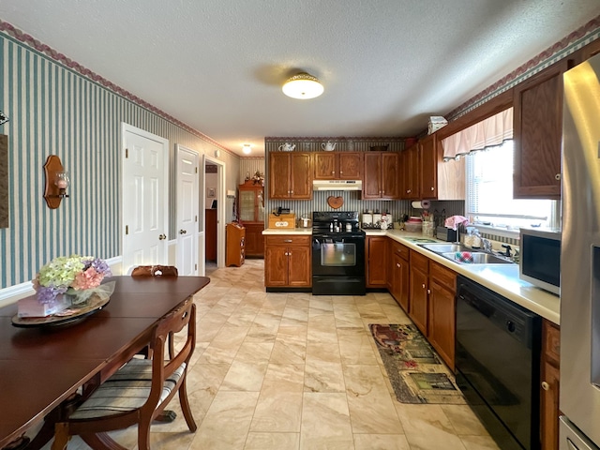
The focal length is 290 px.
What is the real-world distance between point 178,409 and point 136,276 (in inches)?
37.9

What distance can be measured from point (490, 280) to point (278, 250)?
2.87m

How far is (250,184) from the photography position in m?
6.59

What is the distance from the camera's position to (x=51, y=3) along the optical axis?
157cm

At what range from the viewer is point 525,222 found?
2355mm

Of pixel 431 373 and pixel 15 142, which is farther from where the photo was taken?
pixel 431 373

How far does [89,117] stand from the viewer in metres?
2.41

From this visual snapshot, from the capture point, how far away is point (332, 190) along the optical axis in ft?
15.4

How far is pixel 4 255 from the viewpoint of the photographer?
177cm

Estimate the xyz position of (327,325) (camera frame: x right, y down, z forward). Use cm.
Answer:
(29, 107, 304)

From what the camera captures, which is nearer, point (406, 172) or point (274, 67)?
point (274, 67)

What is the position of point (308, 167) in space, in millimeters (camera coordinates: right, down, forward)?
(137, -884, 4414)

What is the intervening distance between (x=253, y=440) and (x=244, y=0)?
93.0 inches

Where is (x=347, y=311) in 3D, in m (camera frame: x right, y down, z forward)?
(0.57, 1.04, 3.46)

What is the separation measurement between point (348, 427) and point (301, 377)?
0.55 meters

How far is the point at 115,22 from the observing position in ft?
5.64

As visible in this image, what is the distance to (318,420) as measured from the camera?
171cm

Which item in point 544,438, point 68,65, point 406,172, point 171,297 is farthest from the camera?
point 406,172

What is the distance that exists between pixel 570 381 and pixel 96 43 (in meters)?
3.04

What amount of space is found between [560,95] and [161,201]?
11.9ft

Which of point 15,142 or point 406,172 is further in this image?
point 406,172

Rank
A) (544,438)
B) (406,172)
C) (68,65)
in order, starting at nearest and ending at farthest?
(544,438) → (68,65) → (406,172)

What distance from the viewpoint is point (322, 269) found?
4.03m
